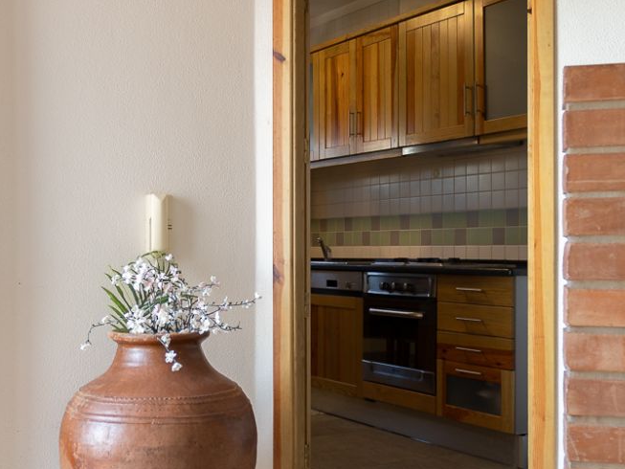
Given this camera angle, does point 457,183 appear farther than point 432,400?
Yes

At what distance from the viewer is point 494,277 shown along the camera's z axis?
401 cm

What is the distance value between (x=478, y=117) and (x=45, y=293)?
8.52 feet

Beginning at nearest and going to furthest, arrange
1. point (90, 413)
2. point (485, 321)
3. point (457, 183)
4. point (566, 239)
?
1. point (566, 239)
2. point (90, 413)
3. point (485, 321)
4. point (457, 183)

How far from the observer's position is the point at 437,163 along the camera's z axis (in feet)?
17.3

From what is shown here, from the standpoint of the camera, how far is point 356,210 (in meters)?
6.01

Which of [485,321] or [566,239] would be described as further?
[485,321]

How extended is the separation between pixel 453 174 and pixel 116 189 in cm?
283

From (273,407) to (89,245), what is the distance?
0.87 meters

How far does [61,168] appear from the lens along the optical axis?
265 cm

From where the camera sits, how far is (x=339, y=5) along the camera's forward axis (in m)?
6.20

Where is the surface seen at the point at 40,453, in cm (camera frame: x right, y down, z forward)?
(-85, 68, 259)

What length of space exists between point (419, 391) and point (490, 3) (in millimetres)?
1984

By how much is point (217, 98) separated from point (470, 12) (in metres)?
1.99

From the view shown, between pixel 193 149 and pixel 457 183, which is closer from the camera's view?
pixel 193 149

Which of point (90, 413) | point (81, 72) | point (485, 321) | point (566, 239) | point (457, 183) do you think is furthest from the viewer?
point (457, 183)

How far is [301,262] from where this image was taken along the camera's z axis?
3062mm

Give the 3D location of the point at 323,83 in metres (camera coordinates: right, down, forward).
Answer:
(0.06, -1.00, 5.79)

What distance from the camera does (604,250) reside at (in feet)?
4.56

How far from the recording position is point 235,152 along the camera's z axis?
3.02 metres

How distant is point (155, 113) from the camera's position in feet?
9.35

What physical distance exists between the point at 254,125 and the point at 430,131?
192 centimetres

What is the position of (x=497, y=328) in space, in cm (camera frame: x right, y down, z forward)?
(85, 44, 400)
